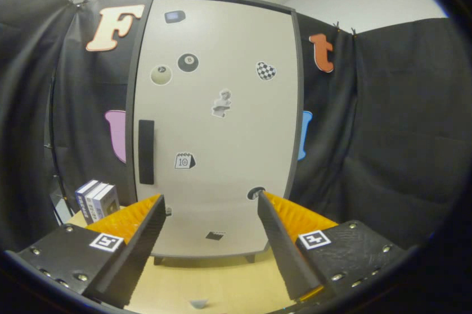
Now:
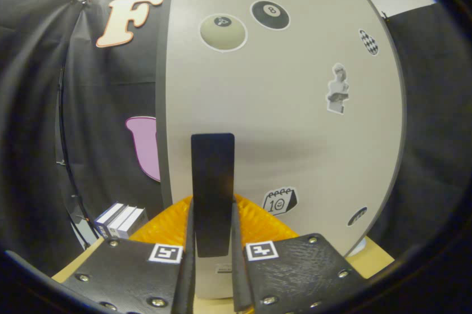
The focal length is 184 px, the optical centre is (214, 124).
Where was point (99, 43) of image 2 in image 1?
[89, 47]
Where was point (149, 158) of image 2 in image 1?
[120, 145]
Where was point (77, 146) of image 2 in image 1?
[64, 131]
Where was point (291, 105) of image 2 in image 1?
[193, 112]
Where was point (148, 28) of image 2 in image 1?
[129, 38]
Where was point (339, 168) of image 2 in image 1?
[229, 151]
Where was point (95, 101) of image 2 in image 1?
[81, 96]
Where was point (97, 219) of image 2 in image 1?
[76, 192]
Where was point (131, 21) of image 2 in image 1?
[116, 30]
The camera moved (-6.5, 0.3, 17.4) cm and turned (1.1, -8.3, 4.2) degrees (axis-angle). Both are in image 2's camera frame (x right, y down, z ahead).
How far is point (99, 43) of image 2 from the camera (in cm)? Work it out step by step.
Match in image 1: (89, 47)
Lens distortion: too large to triangulate
Depth ≈ 55.8 cm
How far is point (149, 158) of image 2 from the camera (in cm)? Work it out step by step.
Match in image 1: (120, 145)
Lens distortion: too large to triangulate
Depth ≈ 61.1 cm
